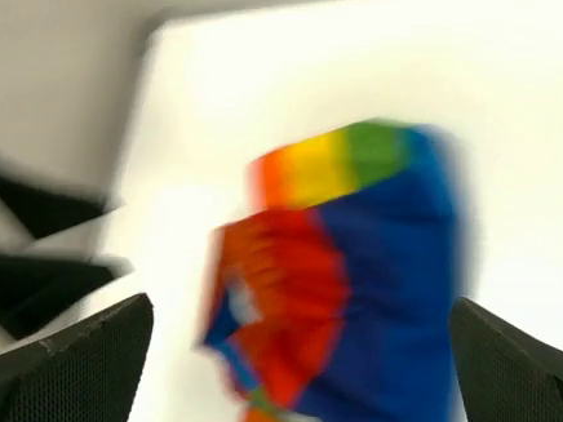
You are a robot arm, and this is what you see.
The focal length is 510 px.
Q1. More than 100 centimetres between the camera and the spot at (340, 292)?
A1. No.

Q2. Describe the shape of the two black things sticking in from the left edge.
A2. Tapered, finger-like prongs

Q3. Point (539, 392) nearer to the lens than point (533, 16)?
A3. Yes.

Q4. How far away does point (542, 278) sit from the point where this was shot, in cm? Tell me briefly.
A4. The camera is 41 centimetres from point (542, 278).

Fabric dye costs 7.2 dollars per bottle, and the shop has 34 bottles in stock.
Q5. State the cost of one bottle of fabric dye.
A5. One bottle of fabric dye costs 7.2 dollars.

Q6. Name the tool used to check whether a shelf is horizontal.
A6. A spirit level

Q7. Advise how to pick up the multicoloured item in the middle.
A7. Pinch a raised fold gently

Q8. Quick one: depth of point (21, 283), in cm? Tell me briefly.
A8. Maybe 34 centimetres.

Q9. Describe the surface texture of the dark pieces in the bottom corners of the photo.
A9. They are covered in fine ridges.

